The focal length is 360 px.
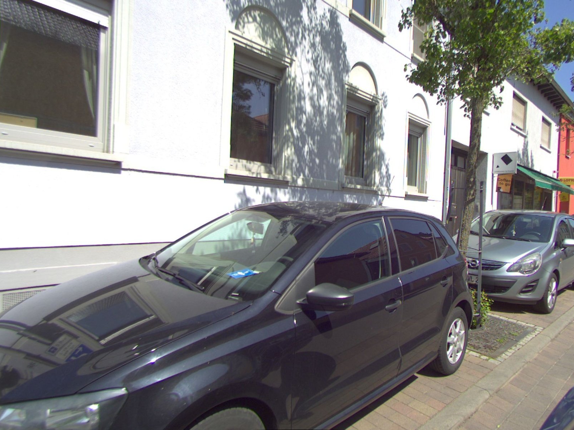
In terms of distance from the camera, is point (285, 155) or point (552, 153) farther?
point (552, 153)

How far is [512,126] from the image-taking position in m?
13.3

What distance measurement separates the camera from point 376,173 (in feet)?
24.3

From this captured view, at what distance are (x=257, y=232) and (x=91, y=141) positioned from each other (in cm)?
261

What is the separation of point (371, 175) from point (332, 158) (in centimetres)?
144

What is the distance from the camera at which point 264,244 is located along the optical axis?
3.33 meters

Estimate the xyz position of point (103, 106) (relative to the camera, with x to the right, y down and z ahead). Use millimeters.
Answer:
(-2042, -1167, 4042)

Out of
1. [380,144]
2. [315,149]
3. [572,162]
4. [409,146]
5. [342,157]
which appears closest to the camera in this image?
[315,149]

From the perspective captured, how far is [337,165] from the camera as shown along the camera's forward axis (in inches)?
258

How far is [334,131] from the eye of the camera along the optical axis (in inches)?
254

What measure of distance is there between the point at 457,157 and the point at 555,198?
11224 millimetres

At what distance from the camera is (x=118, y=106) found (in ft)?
13.0

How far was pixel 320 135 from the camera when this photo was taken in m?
6.17

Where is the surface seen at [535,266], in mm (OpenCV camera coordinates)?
(3610, 717, 5059)

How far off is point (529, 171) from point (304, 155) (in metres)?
10.6

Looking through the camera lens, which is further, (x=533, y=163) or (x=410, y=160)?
(x=533, y=163)

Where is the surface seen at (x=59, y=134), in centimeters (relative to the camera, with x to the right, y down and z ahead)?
(-238, -81, 379)

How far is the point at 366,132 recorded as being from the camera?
24.5 feet

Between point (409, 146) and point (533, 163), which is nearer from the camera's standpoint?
point (409, 146)

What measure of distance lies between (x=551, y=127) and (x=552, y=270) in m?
16.9

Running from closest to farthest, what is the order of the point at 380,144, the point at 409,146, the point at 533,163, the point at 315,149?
the point at 315,149, the point at 380,144, the point at 409,146, the point at 533,163

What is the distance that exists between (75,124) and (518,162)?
12655 mm

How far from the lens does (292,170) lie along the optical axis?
5760mm
